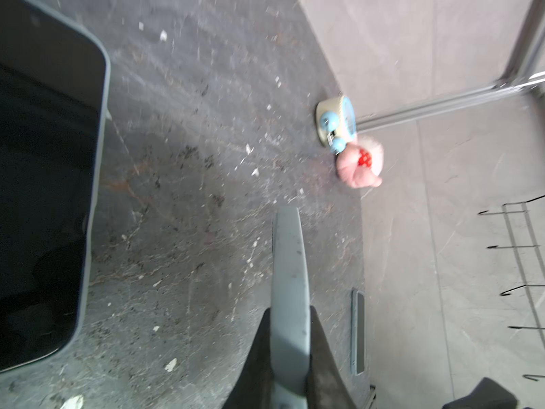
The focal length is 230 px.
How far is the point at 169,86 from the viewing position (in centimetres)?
17.6

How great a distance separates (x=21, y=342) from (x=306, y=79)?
43.2cm

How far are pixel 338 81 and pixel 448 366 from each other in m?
0.726

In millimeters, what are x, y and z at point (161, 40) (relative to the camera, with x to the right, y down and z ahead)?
(-82, -114, 173)

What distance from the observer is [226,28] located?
0.770 ft

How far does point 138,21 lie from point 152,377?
217mm

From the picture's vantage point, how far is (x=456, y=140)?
24.02 inches

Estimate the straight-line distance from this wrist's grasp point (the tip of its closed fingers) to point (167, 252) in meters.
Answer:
0.106

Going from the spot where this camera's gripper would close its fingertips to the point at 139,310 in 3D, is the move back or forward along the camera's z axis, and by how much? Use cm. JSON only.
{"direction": "forward", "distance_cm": 5.3}

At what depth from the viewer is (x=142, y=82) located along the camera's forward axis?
15.9 cm

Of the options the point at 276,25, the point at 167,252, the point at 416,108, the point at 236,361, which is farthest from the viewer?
the point at 416,108

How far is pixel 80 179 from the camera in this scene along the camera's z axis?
120mm

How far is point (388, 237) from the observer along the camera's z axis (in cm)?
66.0

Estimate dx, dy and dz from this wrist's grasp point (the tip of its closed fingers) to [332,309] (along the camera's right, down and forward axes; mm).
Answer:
(103, 128, 314)

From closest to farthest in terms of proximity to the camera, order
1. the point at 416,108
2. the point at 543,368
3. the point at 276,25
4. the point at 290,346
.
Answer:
1. the point at 290,346
2. the point at 276,25
3. the point at 543,368
4. the point at 416,108

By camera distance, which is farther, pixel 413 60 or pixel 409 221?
pixel 409 221

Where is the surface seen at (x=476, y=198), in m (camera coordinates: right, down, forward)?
(0.537, -0.015, 0.560)

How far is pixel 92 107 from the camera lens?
4.92 inches

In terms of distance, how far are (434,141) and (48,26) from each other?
31.56 inches

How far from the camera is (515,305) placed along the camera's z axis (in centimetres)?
48.1

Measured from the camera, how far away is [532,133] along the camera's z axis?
519 mm

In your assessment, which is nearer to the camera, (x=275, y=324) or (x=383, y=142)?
(x=275, y=324)

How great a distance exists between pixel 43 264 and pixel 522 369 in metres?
0.781

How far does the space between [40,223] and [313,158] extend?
0.343 meters

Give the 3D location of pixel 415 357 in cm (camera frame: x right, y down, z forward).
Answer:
(36.3, 36.0, 56.5)

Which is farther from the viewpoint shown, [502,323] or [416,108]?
[416,108]

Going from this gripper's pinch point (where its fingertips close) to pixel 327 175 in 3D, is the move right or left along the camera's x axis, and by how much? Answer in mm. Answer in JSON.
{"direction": "right", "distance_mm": 104}
